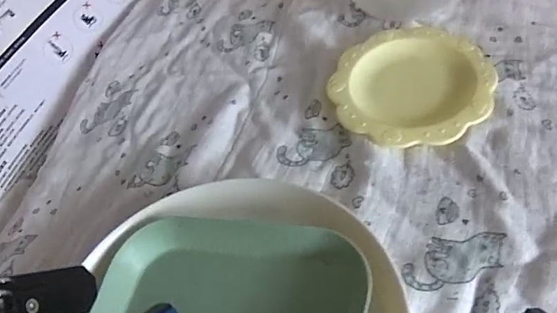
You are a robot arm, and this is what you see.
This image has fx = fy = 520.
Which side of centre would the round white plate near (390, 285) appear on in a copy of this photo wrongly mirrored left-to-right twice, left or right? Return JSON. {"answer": "right"}
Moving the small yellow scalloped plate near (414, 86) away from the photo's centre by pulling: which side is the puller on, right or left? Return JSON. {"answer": "right"}
